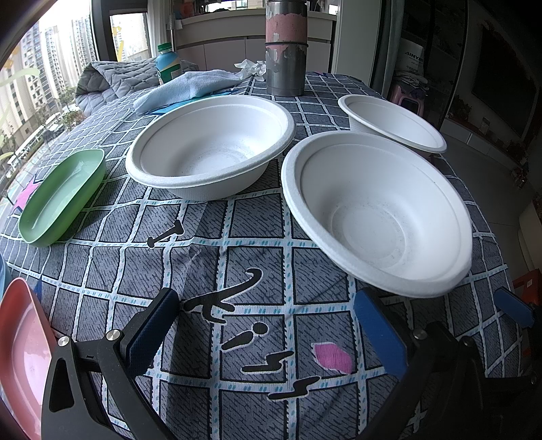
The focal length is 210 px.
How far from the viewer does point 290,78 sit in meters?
0.250

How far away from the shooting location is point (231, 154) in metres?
0.169

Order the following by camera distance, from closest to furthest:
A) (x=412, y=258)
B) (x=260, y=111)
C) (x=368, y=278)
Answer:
(x=368, y=278)
(x=412, y=258)
(x=260, y=111)

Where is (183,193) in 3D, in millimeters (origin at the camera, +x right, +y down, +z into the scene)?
(-53, -24, 125)

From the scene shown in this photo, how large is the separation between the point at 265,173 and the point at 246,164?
0.165ft

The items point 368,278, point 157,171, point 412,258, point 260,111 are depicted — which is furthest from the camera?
point 260,111

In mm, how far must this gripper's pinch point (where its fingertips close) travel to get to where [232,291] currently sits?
33

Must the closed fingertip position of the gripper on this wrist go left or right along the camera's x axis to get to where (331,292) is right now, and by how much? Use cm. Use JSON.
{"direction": "right", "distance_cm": 3.4}

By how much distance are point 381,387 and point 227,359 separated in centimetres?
7.9

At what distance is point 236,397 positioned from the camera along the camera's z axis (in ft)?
0.236

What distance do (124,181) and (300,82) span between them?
279 millimetres

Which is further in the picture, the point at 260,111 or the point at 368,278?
the point at 260,111

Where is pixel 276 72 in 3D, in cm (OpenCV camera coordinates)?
(1.6, -23.7, 24.6)

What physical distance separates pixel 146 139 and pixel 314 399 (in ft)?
0.686

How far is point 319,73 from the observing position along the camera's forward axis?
15.98 inches

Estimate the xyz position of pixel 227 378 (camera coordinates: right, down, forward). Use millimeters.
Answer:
(-18, 68, 77)

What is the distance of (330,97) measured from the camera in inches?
10.86

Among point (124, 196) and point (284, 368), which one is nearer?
point (284, 368)

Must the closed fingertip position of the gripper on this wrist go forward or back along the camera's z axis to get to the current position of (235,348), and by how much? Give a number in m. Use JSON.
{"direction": "back", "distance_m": 0.044}

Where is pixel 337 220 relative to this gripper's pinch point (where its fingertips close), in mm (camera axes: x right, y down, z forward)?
(47, -42, 0)

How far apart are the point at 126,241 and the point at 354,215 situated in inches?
6.16

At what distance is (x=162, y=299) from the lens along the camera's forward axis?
0.088m

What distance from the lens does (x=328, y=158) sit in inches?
5.30

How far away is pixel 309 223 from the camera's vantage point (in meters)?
0.084

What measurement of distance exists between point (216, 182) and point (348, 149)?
3.87 inches

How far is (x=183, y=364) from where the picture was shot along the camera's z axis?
0.080m

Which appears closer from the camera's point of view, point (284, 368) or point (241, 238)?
point (284, 368)
